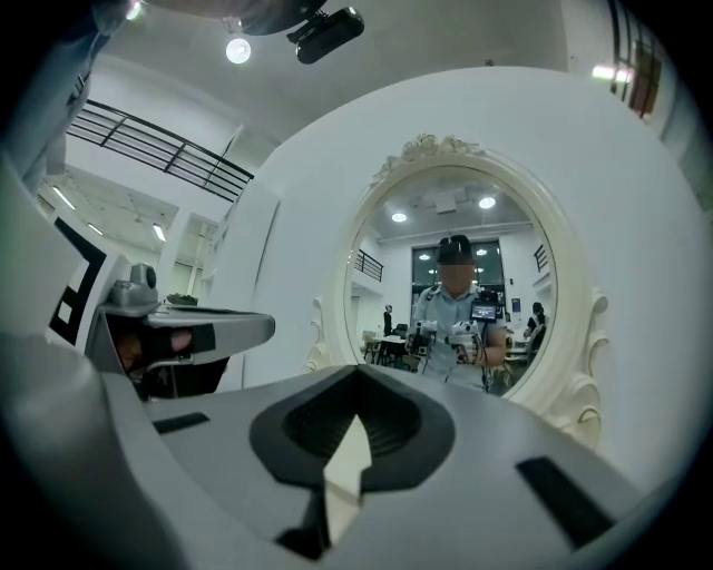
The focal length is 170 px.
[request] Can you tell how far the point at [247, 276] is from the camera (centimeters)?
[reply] Estimated at 85.5 cm.
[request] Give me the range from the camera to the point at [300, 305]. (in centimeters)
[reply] Estimated at 57.6 cm.
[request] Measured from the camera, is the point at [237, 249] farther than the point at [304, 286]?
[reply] yes
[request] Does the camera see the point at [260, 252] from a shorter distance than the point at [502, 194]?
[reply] no
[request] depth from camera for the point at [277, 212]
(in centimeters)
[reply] Roughly 98.3 cm from the viewpoint.
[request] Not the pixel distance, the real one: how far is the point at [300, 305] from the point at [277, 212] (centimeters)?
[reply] Around 74.4 cm.
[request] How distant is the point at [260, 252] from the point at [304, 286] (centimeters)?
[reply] Roughly 54.9 cm in a straight line.
